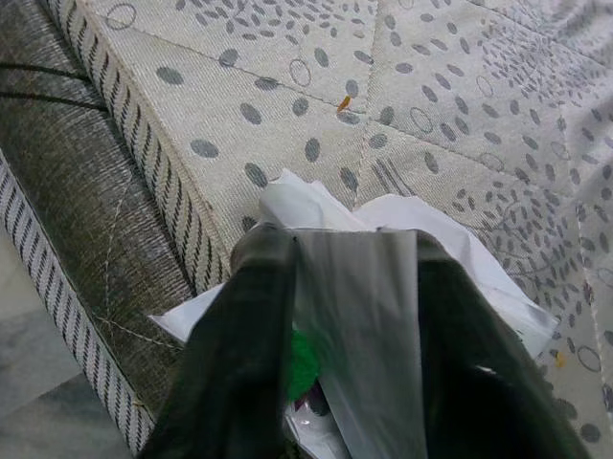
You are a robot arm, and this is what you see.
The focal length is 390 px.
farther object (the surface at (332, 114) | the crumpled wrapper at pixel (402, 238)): The surface at (332, 114).
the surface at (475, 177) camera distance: 0.14m.
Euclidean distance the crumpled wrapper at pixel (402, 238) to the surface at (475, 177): 0.09m.
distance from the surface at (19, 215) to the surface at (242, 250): 0.09m.
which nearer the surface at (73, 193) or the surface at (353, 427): The surface at (353, 427).
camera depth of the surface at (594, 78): 0.19m.
